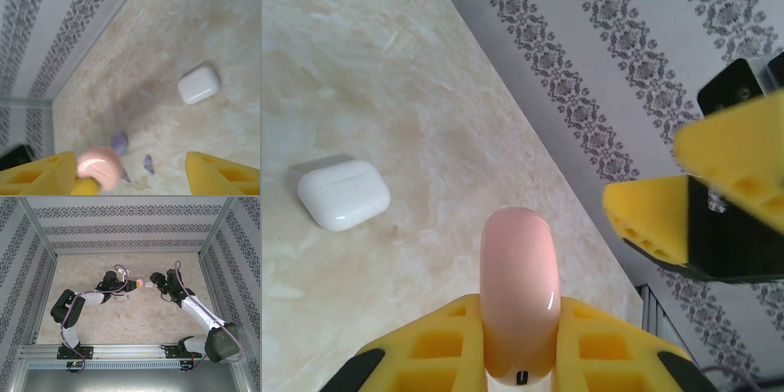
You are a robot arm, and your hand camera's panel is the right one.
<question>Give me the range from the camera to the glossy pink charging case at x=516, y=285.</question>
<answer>7.5 centimeters</answer>
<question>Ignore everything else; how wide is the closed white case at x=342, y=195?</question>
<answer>5.5 centimeters</answer>
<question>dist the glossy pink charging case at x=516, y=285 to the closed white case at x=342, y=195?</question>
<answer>18.6 centimeters</answer>
